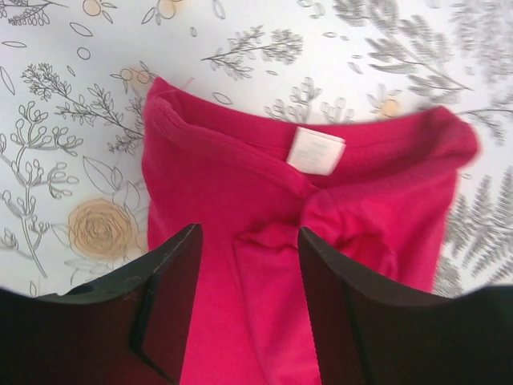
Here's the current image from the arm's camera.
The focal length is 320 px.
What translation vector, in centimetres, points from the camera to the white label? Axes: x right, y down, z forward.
3.7, -2.4, 17.4
